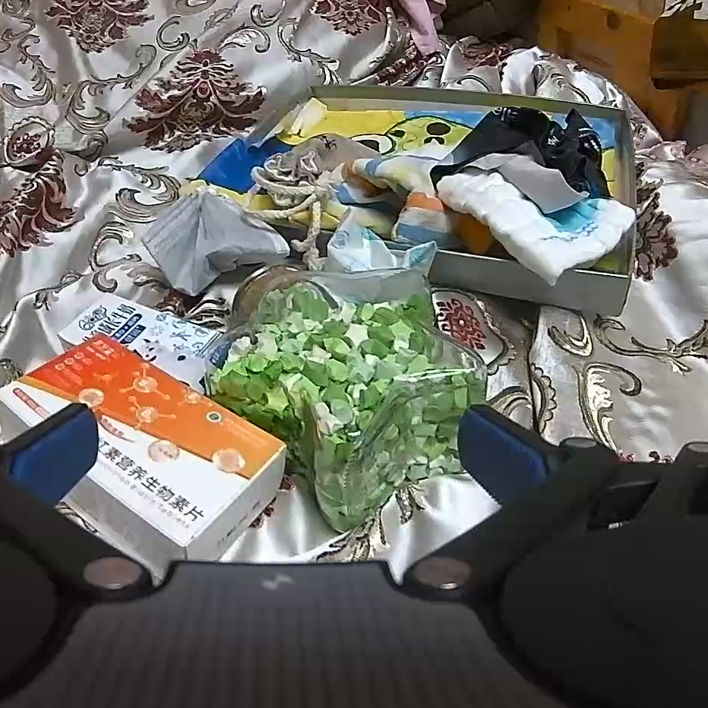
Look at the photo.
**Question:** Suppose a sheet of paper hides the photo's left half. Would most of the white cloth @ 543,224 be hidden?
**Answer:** no

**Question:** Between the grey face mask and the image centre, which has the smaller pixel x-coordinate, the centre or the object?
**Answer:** the object

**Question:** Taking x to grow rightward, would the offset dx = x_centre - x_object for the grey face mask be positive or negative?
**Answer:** positive

